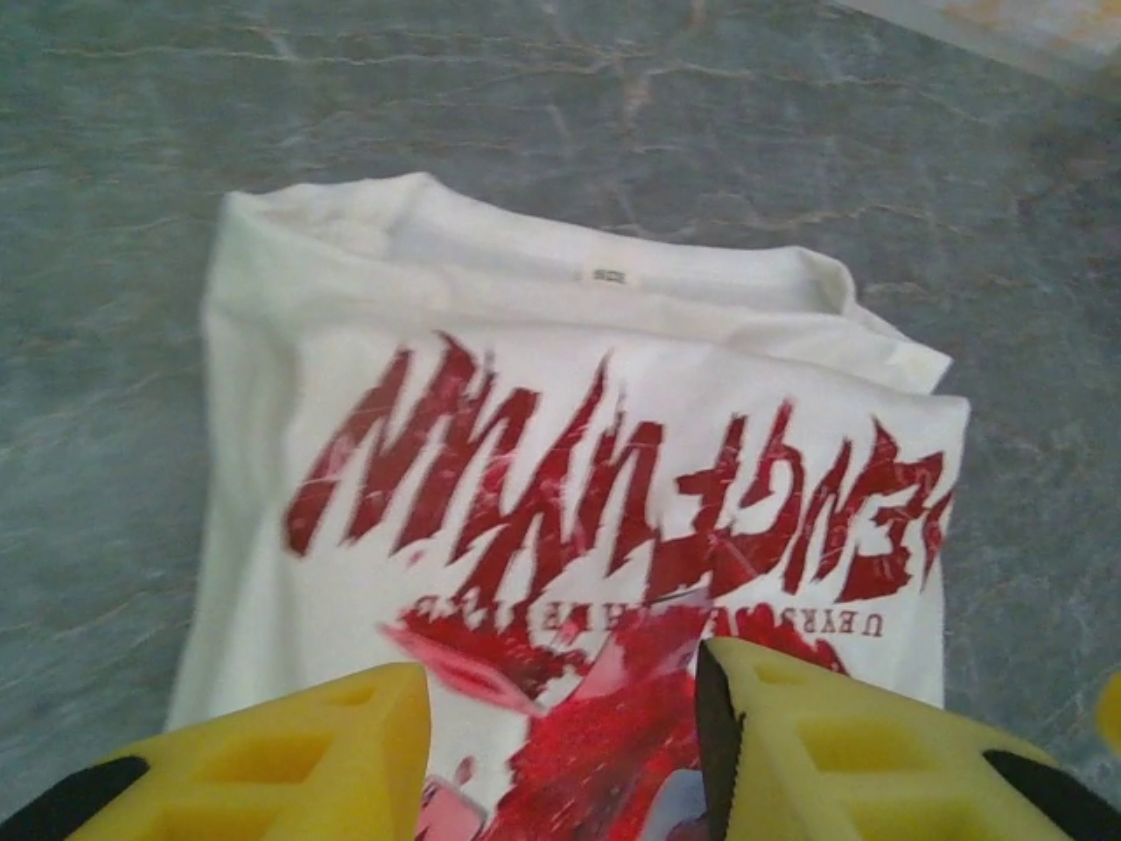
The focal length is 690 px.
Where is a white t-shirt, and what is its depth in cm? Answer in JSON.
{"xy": [531, 454], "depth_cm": 18.8}
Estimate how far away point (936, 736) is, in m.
0.07
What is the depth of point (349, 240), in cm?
22.4
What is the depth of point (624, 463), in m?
0.20
